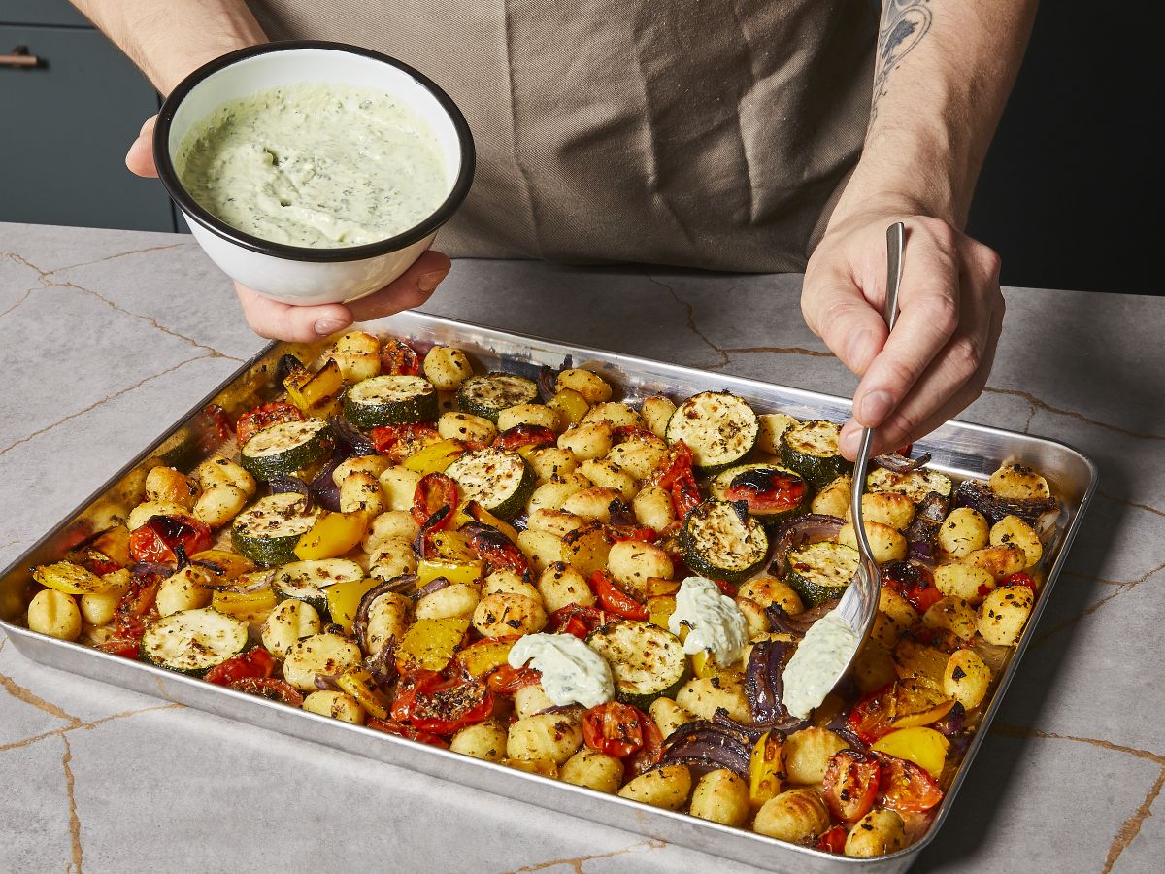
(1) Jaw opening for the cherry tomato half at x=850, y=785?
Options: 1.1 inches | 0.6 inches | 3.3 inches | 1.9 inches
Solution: 1.1 inches
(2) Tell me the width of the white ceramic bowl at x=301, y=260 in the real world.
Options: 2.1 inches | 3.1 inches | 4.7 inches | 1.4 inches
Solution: 4.7 inches
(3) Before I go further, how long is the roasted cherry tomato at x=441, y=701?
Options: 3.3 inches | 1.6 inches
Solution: 1.6 inches
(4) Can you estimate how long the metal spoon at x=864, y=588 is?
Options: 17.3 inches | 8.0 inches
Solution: 8.0 inches
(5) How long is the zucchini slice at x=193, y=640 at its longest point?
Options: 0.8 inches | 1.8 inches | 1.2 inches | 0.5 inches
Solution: 1.8 inches
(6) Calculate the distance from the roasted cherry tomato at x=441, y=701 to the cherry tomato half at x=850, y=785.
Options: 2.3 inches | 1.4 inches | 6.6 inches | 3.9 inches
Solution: 6.6 inches
